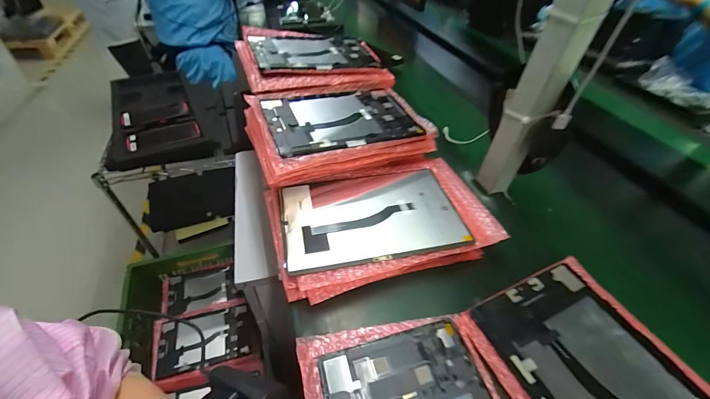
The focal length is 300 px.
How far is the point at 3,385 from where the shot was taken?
16.1 cm

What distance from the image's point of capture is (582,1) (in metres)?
0.325

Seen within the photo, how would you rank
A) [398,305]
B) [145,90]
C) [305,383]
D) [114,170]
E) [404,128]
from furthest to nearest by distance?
[145,90]
[114,170]
[404,128]
[398,305]
[305,383]

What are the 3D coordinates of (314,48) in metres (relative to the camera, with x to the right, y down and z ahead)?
(-0.082, -0.310, 0.618)

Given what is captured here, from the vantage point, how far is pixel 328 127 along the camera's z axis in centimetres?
49.4

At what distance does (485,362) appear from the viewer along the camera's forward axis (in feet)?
1.071

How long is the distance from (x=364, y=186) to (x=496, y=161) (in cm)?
21.4

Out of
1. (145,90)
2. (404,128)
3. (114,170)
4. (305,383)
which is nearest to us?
(305,383)

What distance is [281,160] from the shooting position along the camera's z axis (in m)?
0.424

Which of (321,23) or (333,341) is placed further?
(321,23)

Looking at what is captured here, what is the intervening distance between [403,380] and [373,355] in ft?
0.126

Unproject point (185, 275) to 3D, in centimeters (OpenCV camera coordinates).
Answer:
(-59.5, 26.6, 105.8)

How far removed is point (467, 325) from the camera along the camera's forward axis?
1.152ft

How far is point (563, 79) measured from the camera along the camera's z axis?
0.381 m

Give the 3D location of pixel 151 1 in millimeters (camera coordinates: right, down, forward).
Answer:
(-770, -752, 1143)

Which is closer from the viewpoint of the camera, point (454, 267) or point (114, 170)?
point (454, 267)

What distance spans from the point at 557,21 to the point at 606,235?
38.4cm

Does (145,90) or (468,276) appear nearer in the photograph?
(468,276)

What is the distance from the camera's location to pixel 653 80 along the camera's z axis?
0.887m

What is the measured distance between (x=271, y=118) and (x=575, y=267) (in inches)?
19.36

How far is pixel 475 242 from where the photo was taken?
0.404 meters

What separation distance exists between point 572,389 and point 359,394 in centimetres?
21.5

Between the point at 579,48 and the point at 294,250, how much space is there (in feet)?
1.380
